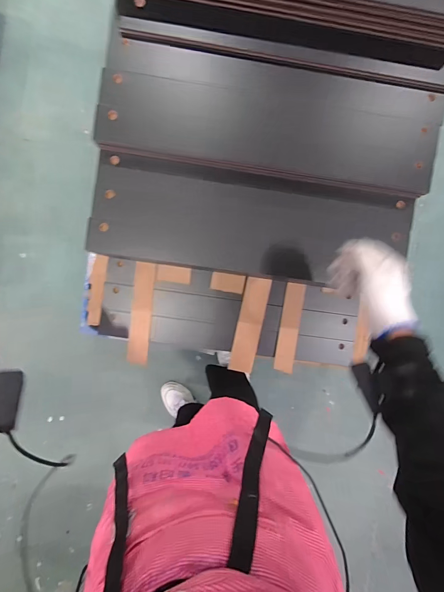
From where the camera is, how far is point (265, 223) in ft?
2.41

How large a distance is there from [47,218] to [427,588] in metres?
1.39

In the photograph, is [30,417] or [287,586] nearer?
[287,586]

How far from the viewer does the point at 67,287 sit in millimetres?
1289

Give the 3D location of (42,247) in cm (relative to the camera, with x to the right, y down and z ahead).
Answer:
(-69.4, -18.7, 125.5)

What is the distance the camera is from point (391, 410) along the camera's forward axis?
0.40 m

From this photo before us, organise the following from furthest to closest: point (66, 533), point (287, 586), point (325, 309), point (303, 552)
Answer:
point (66, 533) > point (325, 309) > point (303, 552) > point (287, 586)

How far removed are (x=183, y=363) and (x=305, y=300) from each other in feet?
2.18

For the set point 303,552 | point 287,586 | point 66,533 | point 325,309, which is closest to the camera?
point 287,586

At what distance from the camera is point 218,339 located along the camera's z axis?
4.084ft

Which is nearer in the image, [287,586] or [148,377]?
[287,586]

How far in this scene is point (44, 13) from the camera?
1.20 meters

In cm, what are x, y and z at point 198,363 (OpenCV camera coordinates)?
(-9.2, 26.4, 127.3)

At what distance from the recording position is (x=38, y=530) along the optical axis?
117.7 centimetres

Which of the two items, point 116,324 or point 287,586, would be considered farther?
point 116,324

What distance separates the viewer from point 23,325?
1.27 metres

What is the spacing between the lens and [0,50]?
1190 millimetres

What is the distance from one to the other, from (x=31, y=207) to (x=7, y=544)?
4.171 ft

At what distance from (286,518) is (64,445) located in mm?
1088

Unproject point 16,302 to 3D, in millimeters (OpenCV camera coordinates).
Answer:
(-802, 27, 1263)

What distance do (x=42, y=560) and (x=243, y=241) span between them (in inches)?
53.43

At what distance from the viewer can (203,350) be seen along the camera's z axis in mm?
1258

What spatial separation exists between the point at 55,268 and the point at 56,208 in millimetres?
231
